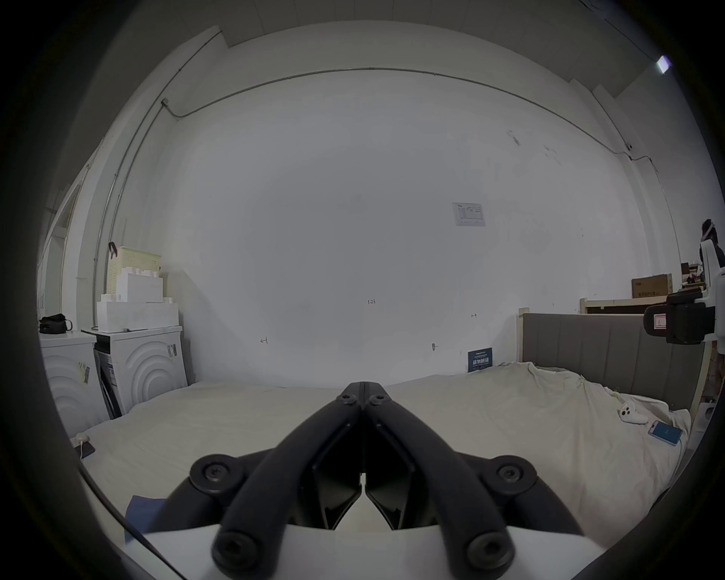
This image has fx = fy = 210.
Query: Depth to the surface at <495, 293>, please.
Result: 46.4 inches
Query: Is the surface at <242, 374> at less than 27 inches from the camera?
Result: No
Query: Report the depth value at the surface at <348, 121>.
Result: 49.8 inches
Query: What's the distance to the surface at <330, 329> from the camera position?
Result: 45.8 inches
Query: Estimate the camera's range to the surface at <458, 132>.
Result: 49.9 inches
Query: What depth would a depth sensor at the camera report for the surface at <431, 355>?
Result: 45.3 inches
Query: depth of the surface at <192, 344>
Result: 45.5 inches
